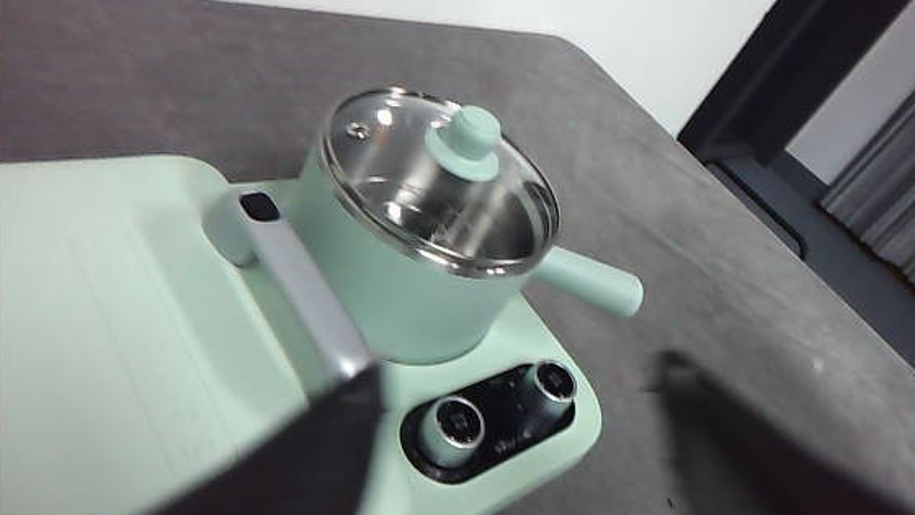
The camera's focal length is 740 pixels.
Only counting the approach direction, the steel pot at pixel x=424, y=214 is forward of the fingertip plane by 28.2 cm.
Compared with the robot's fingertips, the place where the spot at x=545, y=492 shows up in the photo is lower.
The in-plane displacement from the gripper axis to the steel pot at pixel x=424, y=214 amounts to 5.8 cm to the left and 8.4 cm down.
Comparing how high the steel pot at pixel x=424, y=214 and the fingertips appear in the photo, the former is higher.
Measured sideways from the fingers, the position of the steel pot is 5.8 cm to the left.
